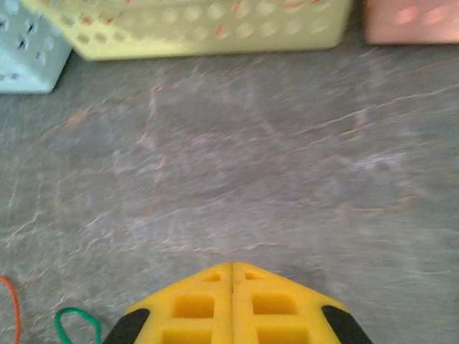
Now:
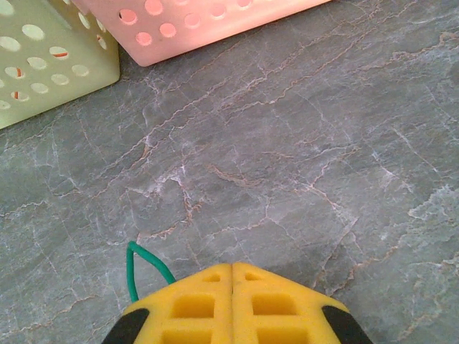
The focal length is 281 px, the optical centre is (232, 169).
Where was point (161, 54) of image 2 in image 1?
[400, 37]
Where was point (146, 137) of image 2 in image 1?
[360, 112]
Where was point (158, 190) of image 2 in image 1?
[368, 168]
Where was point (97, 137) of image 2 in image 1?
[301, 95]
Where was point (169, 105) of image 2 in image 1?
[390, 89]
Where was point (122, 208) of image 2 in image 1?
[324, 172]
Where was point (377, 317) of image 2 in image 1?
out of view
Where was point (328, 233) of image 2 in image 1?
out of view
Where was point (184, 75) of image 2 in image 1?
[411, 65]
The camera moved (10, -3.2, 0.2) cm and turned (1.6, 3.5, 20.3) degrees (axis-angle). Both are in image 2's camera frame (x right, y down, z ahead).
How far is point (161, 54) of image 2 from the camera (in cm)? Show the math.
Same point in image 1: (400, 37)
Lens distortion: small
Corrected for the turn = (400, 37) rotated by (-1.6, -3.5, -20.3) degrees = (324, 5)
Parallax in x = 324 - 161 = 163 px
Pixels from centre = 324 - 232 = 92 px
Depth = (focal length × move right - pixels from centre × move ahead) / parallax = (281 × 10 - 92 × 0.2) / 163 = (2810 - 18.4) / 163 = 2791.6 / 163 = 17.1 cm
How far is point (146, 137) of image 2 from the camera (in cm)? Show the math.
Same point in image 1: (360, 112)
Lens distortion: small
Corrected for the turn = (360, 112) rotated by (-1.6, -3.5, -20.3) degrees = (314, 85)
Parallax in x = 314 - 146 = 168 px
Pixels from centre = 314 - 232 = 82 px
Depth = (focal length × move right - pixels from centre × move ahead) / parallax = (281 × 10 - 82 × 0.2) / 168 = (2810 - 16.4) / 168 = 2793.6 / 168 = 16.6 cm
